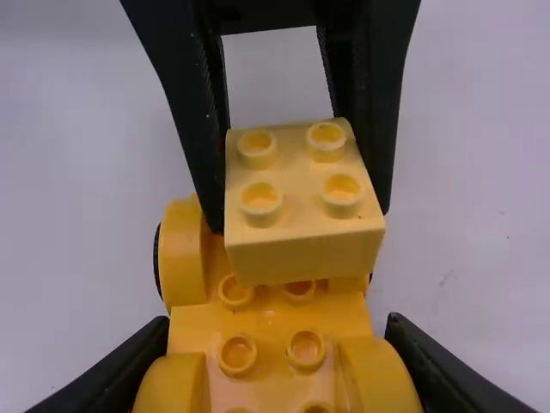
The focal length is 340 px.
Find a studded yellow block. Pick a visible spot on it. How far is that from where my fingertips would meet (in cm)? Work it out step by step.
Where the fingertips would meet: pixel (278, 334), depth ≈ 9.5 cm
Studded yellow block: pixel (304, 219), depth ≈ 7.1 cm
Ahead = object depth - fingertip depth = 7.1 - 9.5 = -2.4 cm
Right of the fingertips ≈ 0.5 cm
Down from the fingertips ≈ -3.3 cm
Straight-line distance = sqrt(ahead^2 + right^2 + down^2) = sqrt((-2.4)^2 + 0.5^2 + (-3.3)^2) = 4.1 cm
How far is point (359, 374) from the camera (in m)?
0.07
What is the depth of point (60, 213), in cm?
13.6
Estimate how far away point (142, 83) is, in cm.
19.4
